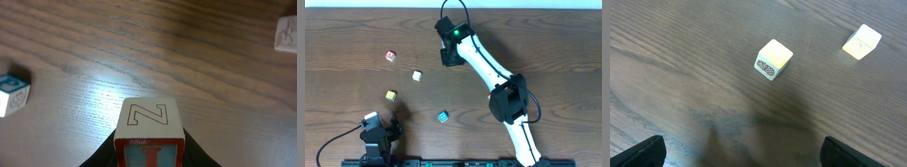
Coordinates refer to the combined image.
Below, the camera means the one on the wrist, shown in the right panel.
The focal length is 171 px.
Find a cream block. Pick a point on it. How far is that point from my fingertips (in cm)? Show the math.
Where the fingertips would meet: at (739, 145), depth ≈ 9.5 cm
Cream block: at (862, 40), depth ≈ 21.9 cm
Forward = object depth − fingertip depth = 21.9 − 9.5 = 12.4 cm
Right of the fingertips ≈ 15.8 cm
Down from the fingertips ≈ -9.1 cm
Total distance = √(forward² + right² + down²) = √(12.4² + 15.8² + (-9.1)²) = 22.1 cm
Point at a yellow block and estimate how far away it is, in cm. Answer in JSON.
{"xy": [772, 60], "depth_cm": 18.2}
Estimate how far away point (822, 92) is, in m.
0.209
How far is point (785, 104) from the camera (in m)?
0.195
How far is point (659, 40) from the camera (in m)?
0.209
